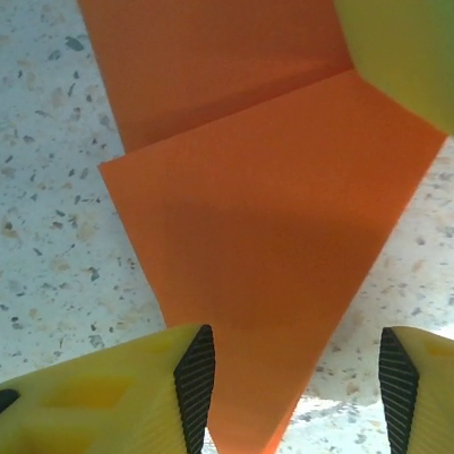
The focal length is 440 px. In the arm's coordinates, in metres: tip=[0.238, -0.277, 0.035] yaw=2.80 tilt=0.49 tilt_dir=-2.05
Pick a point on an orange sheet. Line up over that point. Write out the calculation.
Orange sheet: at (259, 214)
Spot straight below the gripper: (290, 315)
Error right in the picture ~ -0.008 m
Error up in the picture ~ 0.027 m
Picture right, in the arm's axes = (cos(yaw), sin(yaw)) = (cos(2.80), sin(2.80)) = (-0.942, 0.335)
Picture up, in the arm's axes = (-sin(yaw), cos(yaw)) = (-0.335, -0.942)
Move = error right * picture right + error up * picture up = -0.008 * (-0.942, 0.335) + 0.027 * (-0.335, -0.942) = (-0.002, -0.028) m
Goal = tip + move = (0.238, -0.277) + (-0.002, -0.028) = (0.236, -0.305) m
Length of the move = sqrt((-0.002)**2 + (-0.028)**2) = 0.028 m
Already lined up (within 0.02 m)? 0.028 >= 0.02, so no
